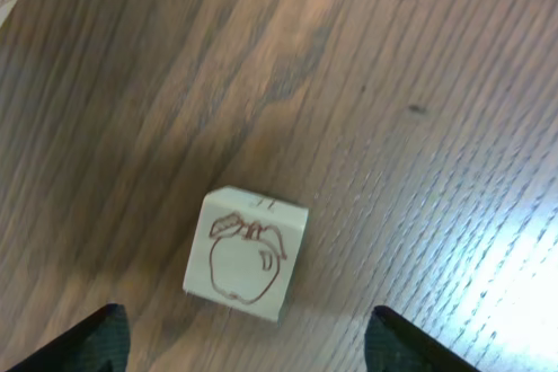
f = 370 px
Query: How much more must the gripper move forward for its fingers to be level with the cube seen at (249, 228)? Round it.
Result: The cube seen at (249, 228): 2 centimetres.
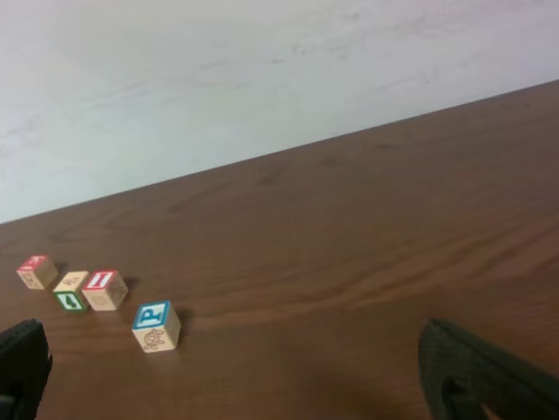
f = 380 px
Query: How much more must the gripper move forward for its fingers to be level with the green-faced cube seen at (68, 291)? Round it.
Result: The green-faced cube seen at (68, 291): 25 centimetres.
